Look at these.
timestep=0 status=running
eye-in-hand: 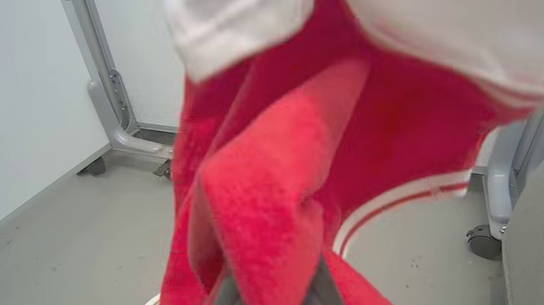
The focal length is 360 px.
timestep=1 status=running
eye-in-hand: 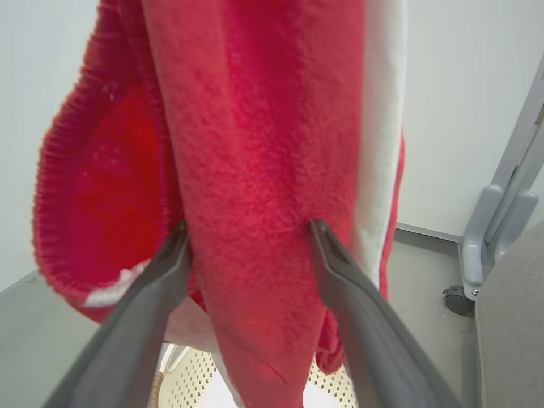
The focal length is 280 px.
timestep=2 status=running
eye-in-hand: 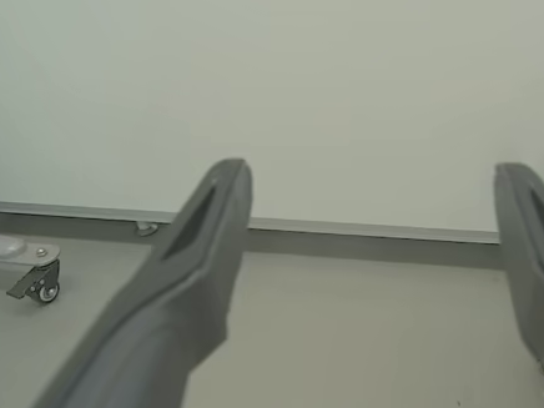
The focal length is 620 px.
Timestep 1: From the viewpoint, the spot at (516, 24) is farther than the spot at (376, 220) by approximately 0.411 m.
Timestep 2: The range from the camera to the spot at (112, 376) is 0.076 m.
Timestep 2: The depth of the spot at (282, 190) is 0.917 m.
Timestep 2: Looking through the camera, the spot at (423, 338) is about 0.805 m away.
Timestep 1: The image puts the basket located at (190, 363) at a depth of 0.444 m.
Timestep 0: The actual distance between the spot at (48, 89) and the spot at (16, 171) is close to 0.191 m.
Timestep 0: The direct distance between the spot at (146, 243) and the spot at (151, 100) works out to 0.434 m.
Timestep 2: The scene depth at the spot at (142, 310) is 0.084 m.
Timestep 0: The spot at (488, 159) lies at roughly 0.744 m from the camera.
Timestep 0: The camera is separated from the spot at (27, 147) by 0.757 m.
